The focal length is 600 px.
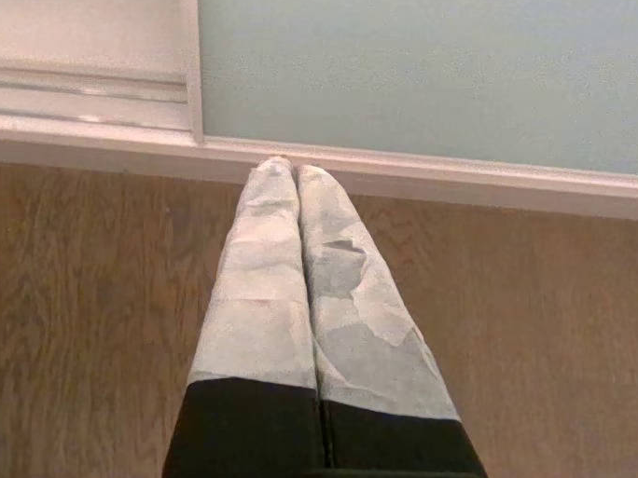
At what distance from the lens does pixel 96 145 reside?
713 mm

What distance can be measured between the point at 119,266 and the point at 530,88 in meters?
0.494

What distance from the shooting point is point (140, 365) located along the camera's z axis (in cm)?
67.5

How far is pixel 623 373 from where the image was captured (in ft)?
2.566

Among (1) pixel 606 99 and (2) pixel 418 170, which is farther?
(2) pixel 418 170

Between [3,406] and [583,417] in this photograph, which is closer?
[3,406]

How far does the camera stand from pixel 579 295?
0.806 meters

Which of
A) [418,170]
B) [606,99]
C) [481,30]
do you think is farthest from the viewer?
[418,170]

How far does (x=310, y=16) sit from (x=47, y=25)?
0.416 metres

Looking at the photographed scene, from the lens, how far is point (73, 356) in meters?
0.664

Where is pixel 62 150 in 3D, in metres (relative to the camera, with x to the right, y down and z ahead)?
(-0.326, -0.112, 0.720)

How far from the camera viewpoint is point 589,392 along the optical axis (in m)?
0.764

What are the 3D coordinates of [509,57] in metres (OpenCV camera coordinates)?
(0.173, -0.168, 0.574)

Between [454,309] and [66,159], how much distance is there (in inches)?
20.59

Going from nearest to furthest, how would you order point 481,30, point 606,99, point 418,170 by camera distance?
1. point 481,30
2. point 606,99
3. point 418,170

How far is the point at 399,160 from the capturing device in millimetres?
740

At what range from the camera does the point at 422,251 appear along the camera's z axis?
2.584 ft

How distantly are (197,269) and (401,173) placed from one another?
0.912ft

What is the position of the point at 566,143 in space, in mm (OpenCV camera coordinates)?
(273, -108, 708)

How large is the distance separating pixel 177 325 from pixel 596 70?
0.510 metres

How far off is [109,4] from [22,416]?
532 millimetres

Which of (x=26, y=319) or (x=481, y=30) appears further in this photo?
(x=26, y=319)

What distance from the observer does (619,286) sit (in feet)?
2.692
